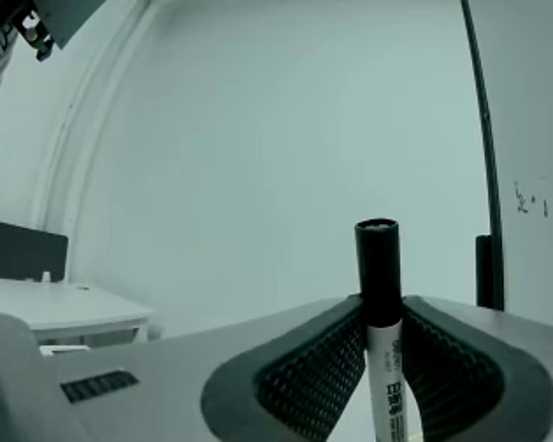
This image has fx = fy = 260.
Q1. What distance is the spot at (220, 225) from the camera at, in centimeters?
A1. around 154.2 centimeters

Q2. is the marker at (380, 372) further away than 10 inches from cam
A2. nope

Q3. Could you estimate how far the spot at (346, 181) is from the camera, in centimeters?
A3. around 130.3 centimeters

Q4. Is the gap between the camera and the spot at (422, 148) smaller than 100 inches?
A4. yep

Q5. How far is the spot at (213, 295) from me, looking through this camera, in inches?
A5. around 60.2 inches

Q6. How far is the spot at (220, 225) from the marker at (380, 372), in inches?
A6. around 58.0 inches

